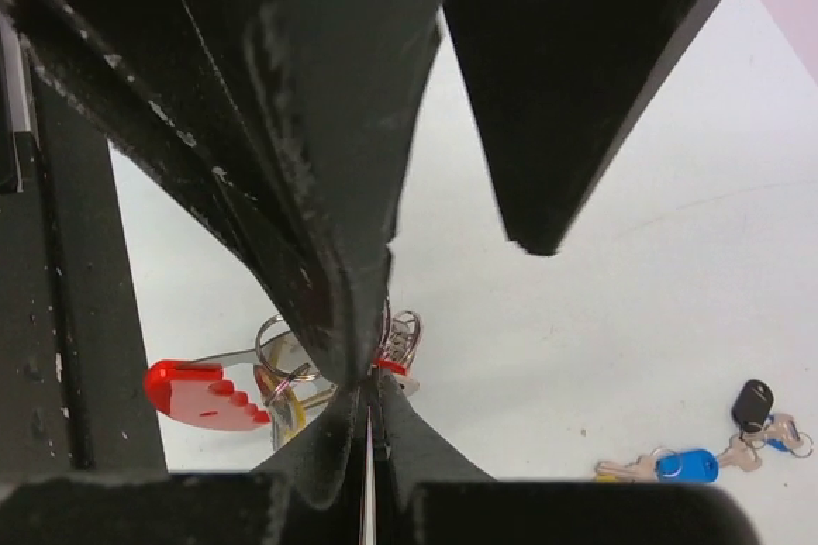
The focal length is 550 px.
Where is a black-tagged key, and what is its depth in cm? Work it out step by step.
Pixel: (751, 410)
Endpoints: (736, 398), (767, 414)
Size in the image = √((767 − 736)² + (414 − 398)²) = 35 px
True size ≈ 2.4 cm
Depth = focal length × true size ÷ size in the image = 550 × 2.4 ÷ 35 = 37.7 cm
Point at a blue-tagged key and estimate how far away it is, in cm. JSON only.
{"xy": [694, 466], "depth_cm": 35.7}
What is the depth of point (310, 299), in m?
0.09
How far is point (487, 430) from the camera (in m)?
0.34
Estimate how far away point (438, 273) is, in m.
0.37
